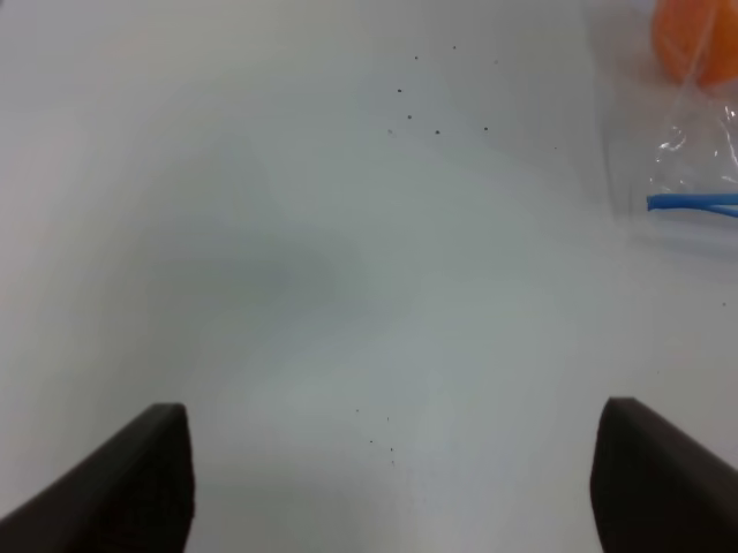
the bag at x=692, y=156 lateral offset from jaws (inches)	8.4 right
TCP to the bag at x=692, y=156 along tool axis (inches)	14.6
